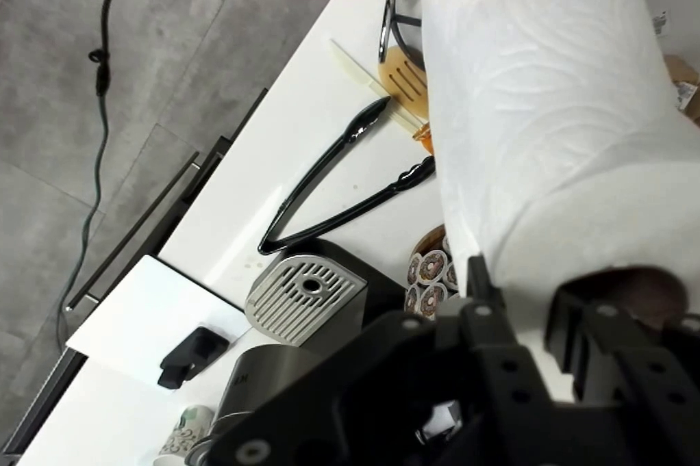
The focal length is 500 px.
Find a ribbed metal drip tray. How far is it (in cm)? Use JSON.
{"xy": [305, 288], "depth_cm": 74.1}
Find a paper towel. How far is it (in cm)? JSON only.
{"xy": [591, 187], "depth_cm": 13.0}
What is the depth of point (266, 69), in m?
1.451
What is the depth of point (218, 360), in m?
0.897
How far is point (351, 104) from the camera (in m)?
0.608
